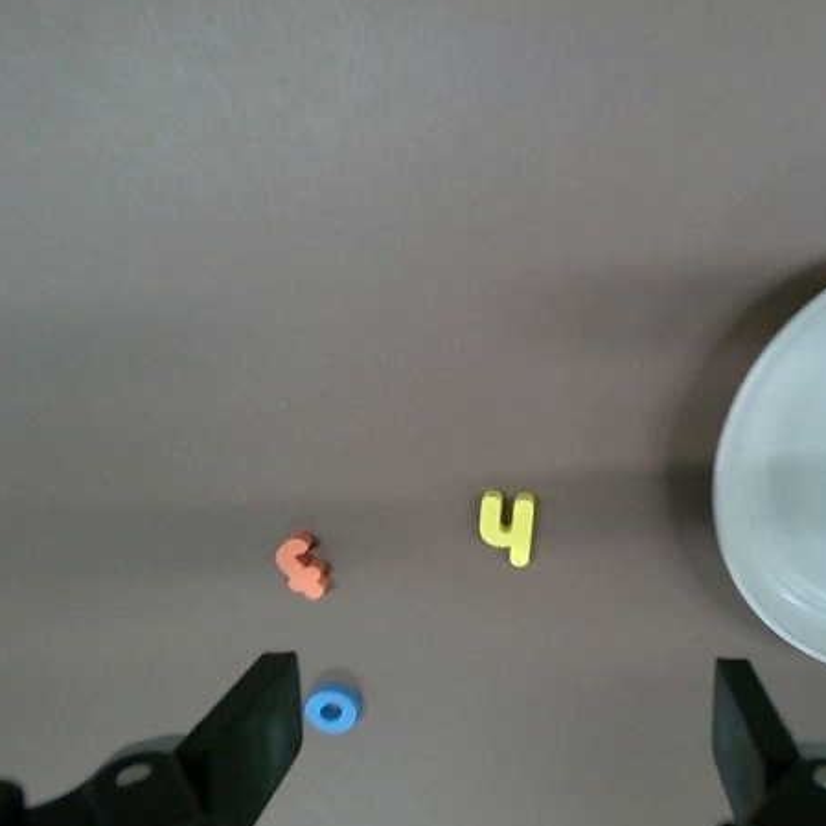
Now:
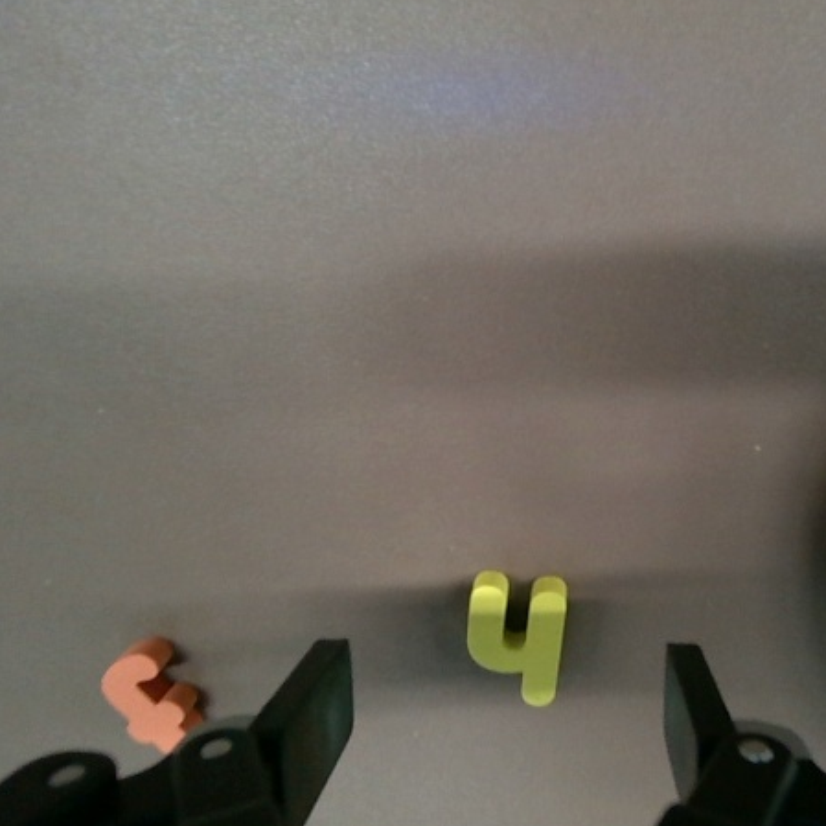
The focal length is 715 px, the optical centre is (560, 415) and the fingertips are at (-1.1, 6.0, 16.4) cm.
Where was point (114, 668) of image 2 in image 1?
[283, 547]
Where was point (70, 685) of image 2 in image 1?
[258, 557]
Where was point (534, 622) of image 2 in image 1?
[516, 518]
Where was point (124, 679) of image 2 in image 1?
[288, 554]
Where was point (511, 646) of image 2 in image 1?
[504, 531]
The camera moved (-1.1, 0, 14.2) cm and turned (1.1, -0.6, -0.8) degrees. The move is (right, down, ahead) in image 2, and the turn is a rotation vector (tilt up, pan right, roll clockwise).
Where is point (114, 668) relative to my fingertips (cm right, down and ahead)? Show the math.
Same point in image 1: (283, 547)
Lens distortion: small
Without the rotation = (283, 547) rotated by (-1.1, 0.6, 0.8) degrees = (289, 557)
Shift in x = 289 - 114 = 175 px
Pixels from centre = 289 - 560 = -271 px
Depth = (focal length * move right - pixels from centre * move ahead) / shift = (715 * (-1.1) - (-271) * 14.2) / 175 = (-786.5 - (-3848.2)) / 175 = 3061.7 / 175 = 17.5 cm
Right of the camera ~ -11.1 cm
Down from the camera ~ 6.3 cm
Offset = (right, down, depth) - fingertips = (-11.1, 6.3, 17.5) - (-1.1, 6.0, 16.4) = (-10.0, 0.3, 1.1) cm
Would the fingertips close on that exact spot? no
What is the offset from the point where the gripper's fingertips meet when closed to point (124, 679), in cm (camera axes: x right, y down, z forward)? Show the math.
Same point in image 1: (288, 554)
Lens distortion: small
Without the rotation = (288, 554) rotated by (-1.1, 0.6, 0.8) degrees = (293, 564)
Shift in x = 293 - 124 = 169 px
Pixels from centre = 293 - 560 = -267 px
Depth = (focal length * move right - pixels from centre * move ahead) / shift = (715 * (-1.1) - (-267) * 14.2) / 169 = (-786.5 - (-3791.4)) / 169 = 3004.9 / 169 = 17.8 cm
Right of the camera ~ -11.0 cm
Down from the camera ~ 6.7 cm
Offset = (right, down, depth) - fingertips = (-11.0, 6.7, 17.8) - (-1.1, 6.0, 16.4) = (-9.9, 0.7, 1.4) cm
Would the fingertips close on that exact spot? no
